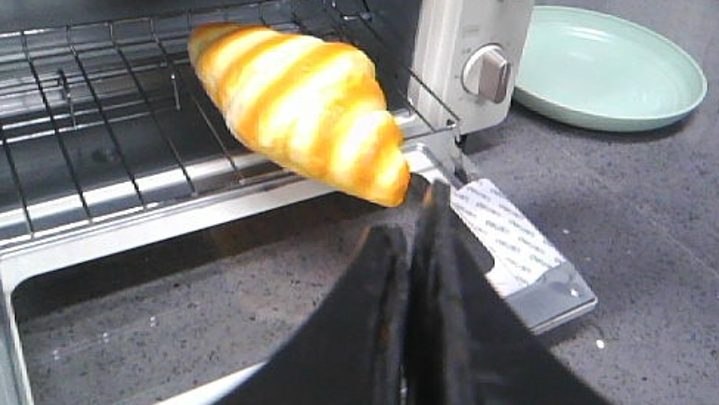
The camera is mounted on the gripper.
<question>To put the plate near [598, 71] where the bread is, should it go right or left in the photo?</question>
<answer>left</answer>
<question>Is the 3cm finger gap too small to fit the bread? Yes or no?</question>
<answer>Yes.</answer>
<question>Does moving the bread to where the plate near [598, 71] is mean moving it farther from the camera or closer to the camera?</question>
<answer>farther</answer>
